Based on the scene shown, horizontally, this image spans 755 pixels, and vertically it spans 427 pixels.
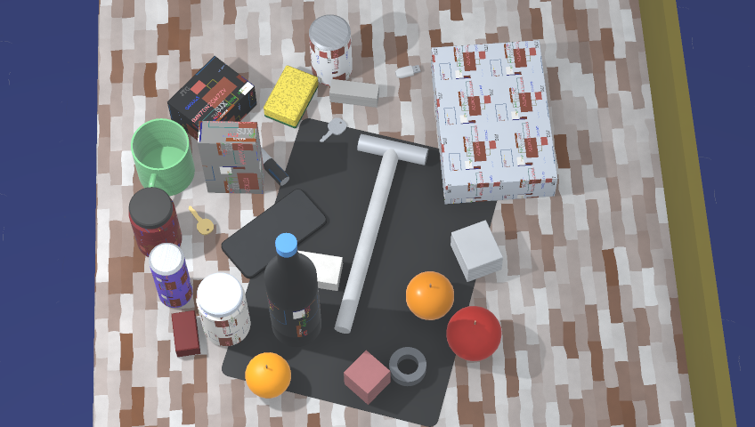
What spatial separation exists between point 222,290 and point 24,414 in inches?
46.16

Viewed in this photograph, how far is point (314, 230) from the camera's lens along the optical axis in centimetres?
288.1

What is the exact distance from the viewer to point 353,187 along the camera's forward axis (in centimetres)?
292.0

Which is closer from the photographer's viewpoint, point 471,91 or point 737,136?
point 471,91

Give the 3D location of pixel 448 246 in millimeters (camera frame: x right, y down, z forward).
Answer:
(110, 52, 2875)

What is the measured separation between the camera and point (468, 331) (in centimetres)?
273.4

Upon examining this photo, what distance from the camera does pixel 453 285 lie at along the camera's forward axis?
2.85m

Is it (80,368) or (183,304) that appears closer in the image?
(183,304)

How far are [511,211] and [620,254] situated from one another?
0.18 m

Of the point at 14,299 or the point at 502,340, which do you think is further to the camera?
the point at 14,299

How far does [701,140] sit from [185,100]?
1.47 m

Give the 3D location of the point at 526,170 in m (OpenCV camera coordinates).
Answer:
(0.231, -0.067, 2.858)

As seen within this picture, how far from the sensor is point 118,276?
2859mm

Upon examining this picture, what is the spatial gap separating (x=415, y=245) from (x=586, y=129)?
1.128ft

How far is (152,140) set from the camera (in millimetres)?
2923

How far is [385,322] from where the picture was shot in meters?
2.82

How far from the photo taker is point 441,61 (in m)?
2.94
